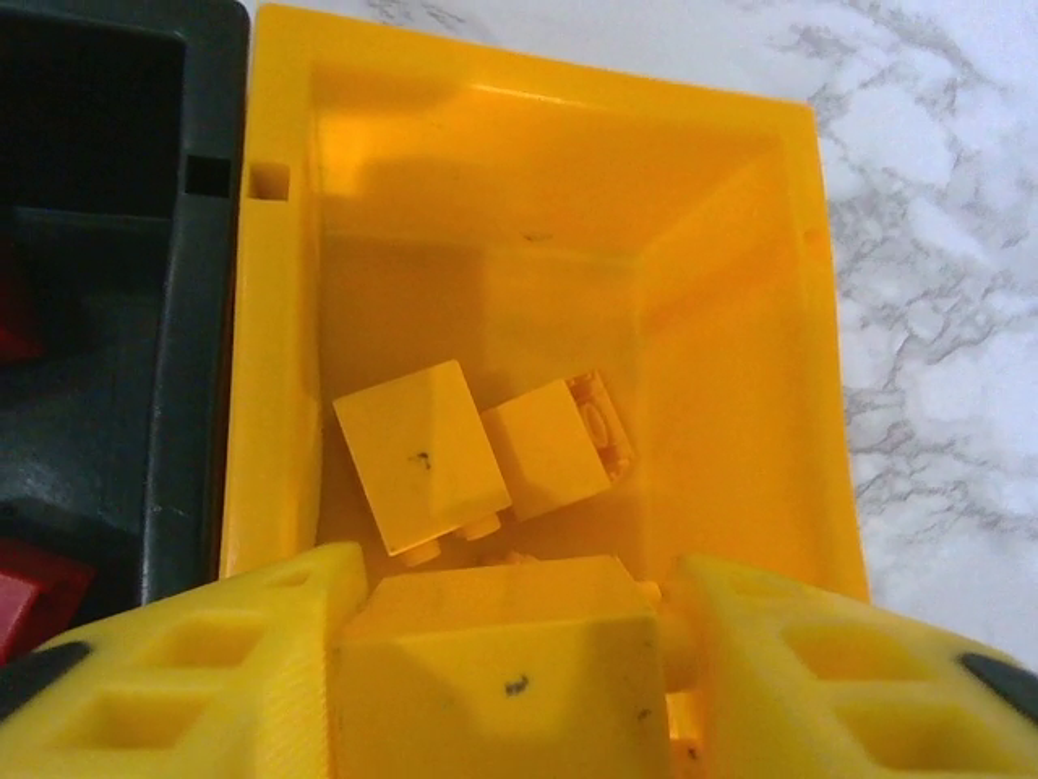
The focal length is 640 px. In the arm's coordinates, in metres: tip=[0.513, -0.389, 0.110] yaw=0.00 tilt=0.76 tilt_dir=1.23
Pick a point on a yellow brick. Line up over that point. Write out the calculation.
Yellow brick: at (488, 624)
Spot straight below the gripper: (523, 584)
Error right in the picture ~ -0.010 m
Error up in the picture ~ -0.002 m
Picture right, in the arm's axes = (cos(yaw), sin(yaw)) = (cos(0.00), sin(0.00)) = (1.000, 0.000)
Picture up, in the arm's axes = (-sin(yaw), cos(yaw)) = (0.000, 1.000)
Move = error right * picture right + error up * picture up = -0.010 * (1.000, 0.000) + (-0.002) * (0.000, 1.000) = (-0.010, -0.002) m
Target = tip + move = (0.513, -0.389) + (-0.010, -0.002) = (0.503, -0.391) m
Distance to move = sqrt((-0.010)**2 + (-0.002)**2) = 0.010 m
Lined up already (within 0.02 m)? 0.010 < 0.02, so yes
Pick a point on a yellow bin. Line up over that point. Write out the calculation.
Yellow bin: at (273, 408)
Spot straight below the gripper: (523, 584)
Error right in the picture ~ -0.038 m
Error up in the picture ~ 0.026 m
Picture right, in the arm's axes = (cos(yaw), sin(yaw)) = (cos(0.00), sin(0.00)) = (1.000, 0.000)
Picture up, in the arm's axes = (-sin(yaw), cos(yaw)) = (0.000, 1.000)
Move = error right * picture right + error up * picture up = -0.038 * (1.000, 0.000) + 0.026 * (0.000, 1.000) = (-0.038, 0.026) m
Target = tip + move = (0.513, -0.389) + (-0.038, 0.026) = (0.475, -0.363) m
Distance to move = sqrt((-0.038)**2 + 0.026**2) = 0.046 m
Lined up already (within 0.02 m)? 0.046 >= 0.02, so no
